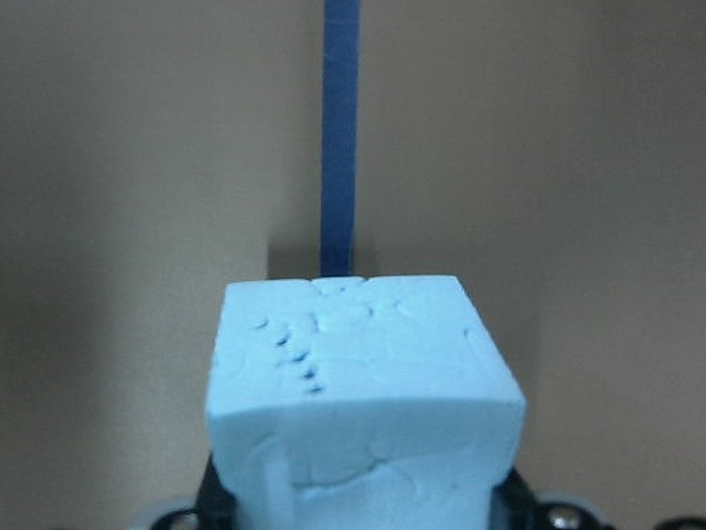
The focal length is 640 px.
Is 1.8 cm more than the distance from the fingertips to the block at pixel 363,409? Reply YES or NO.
NO.
